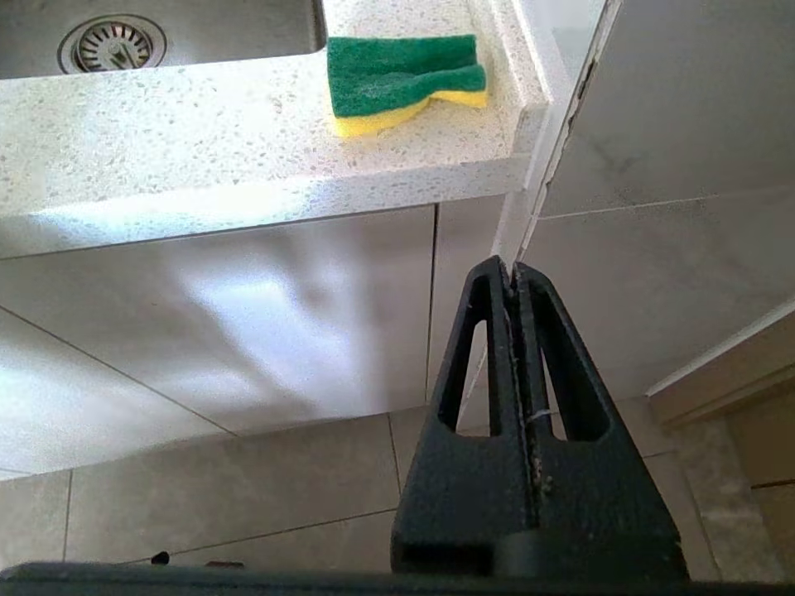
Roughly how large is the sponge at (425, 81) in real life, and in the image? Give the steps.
Actual size ~ 9.6 cm
Endpoints: (329, 87), (486, 78)
Size in the image = sqrt((486 - 329)**2 + (87 - 78)**2) = 157 px
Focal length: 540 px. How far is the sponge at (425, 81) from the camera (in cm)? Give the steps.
Depth = focal length * actual size / size in the image = 540 * 9.6 / 157 = 33.0 cm
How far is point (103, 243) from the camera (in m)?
0.334
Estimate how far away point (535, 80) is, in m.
0.311
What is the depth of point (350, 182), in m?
0.328
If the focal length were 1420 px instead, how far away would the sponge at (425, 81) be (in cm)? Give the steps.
Depth = focal length * actual size / size in the image = 1420 * 9.6 / 157 = 86.8 cm
